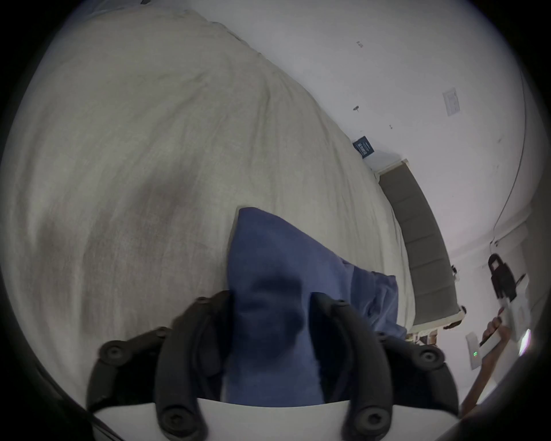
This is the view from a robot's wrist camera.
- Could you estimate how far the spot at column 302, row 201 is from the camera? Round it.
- 23 cm.
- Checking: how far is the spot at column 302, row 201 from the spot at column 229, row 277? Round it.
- 15 cm.
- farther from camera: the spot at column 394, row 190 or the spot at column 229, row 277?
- The spot at column 394, row 190.
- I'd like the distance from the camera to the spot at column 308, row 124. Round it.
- 39 cm.
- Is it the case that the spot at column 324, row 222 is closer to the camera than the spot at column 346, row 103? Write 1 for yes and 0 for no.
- 1
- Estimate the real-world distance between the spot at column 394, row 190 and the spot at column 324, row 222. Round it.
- 110 cm.
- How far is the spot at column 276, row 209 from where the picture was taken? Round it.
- 18 cm.
